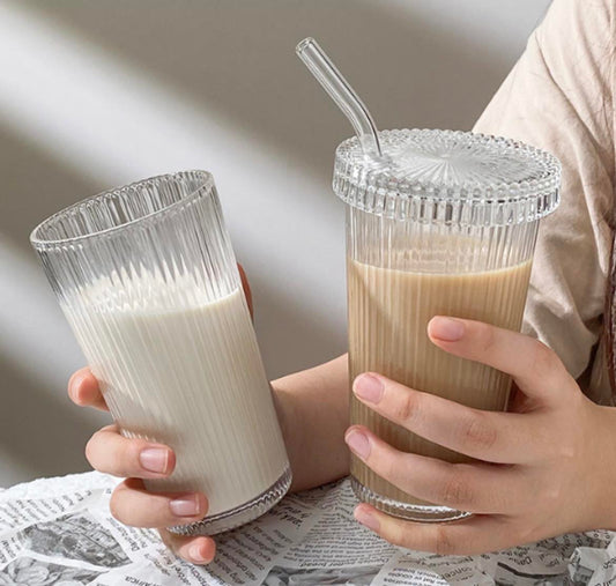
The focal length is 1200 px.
From where this photo was taken, how far away is the beige coffee drink at (x=435, y=269)? (Unit: inches) 18.1 inches
Which one is more in the foreground, the spot at (x=78, y=490) or the spot at (x=232, y=326)? The spot at (x=232, y=326)
Looking at this photo, what's the depth of the spot at (x=565, y=392)? (Unit: inches) 18.9 inches
How far away from the viewer does the spot at (x=528, y=491) sit? (Unit: inches) 19.1 inches
Give me the direct distance from the spot at (x=78, y=490) to the beige coffee drink at (x=435, y=269). (Unit: inches) 10.7 inches
dist the spot at (x=232, y=326) to the spot at (x=528, y=491)? (Unit: inches) 5.5 inches
